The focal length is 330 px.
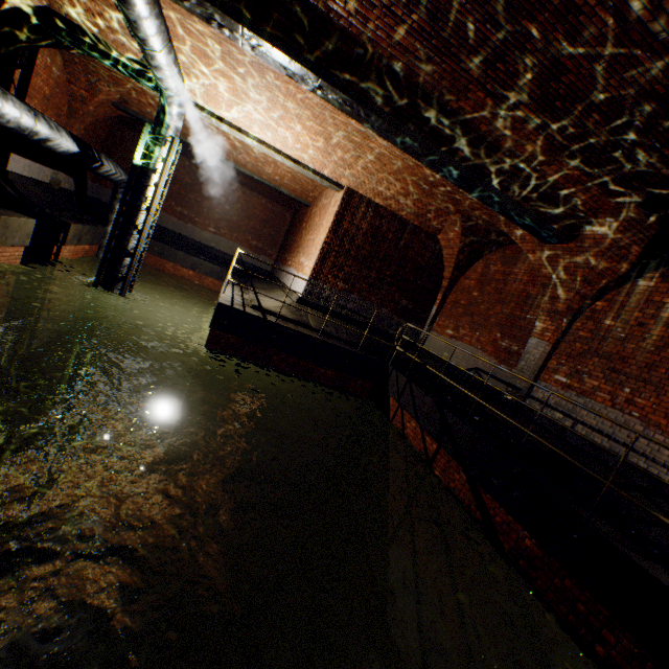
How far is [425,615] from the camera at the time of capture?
598 cm

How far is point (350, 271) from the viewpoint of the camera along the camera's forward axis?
442 inches

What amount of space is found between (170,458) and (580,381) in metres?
9.85

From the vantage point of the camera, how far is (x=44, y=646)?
5.16 metres

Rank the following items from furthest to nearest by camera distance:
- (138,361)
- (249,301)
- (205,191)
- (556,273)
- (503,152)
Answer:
(205,191)
(138,361)
(249,301)
(556,273)
(503,152)

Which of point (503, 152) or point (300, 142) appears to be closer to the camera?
point (503, 152)

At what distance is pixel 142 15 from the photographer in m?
5.20

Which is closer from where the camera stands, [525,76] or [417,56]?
[525,76]

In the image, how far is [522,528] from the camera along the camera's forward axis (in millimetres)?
5023

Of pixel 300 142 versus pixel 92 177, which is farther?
pixel 92 177

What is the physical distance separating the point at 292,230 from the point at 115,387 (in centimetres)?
1099

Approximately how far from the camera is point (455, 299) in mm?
11781

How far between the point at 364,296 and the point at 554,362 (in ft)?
19.4

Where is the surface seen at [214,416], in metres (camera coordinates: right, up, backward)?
(-3.18, -2.18, -8.88)

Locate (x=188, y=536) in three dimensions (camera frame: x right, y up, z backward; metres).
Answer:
(-3.31, -4.59, -7.60)

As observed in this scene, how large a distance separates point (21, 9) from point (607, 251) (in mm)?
13518

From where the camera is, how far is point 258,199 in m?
19.0

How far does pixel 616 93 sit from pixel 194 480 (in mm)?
10681

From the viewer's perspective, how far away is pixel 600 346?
23.1 feet

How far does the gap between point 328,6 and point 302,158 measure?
226 inches

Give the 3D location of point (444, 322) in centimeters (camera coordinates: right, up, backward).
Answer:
(391, 43, -1187)

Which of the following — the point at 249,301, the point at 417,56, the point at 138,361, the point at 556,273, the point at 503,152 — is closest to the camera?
the point at 417,56

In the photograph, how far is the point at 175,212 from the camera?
18078 mm
